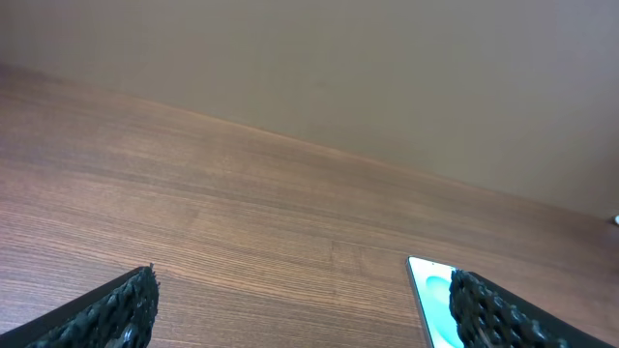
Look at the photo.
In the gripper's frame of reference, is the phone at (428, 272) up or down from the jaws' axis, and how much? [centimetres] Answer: 20 cm down
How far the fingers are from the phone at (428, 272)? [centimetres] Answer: 33 cm
